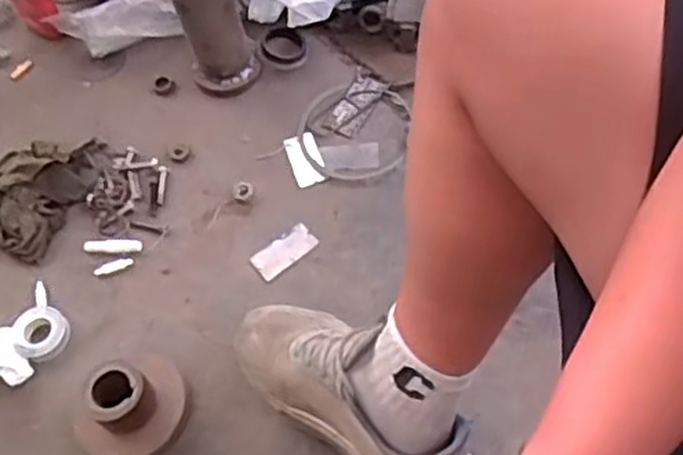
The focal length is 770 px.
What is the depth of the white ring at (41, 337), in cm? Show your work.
Opposite edges: (13, 334), (70, 334)
Physical size ≈ 6.8 cm
Size in the image = 70 − 13 = 57 px
Distance = focal length × physical size / size in the image = 770 × 6.8 / 57 = 91.9 cm
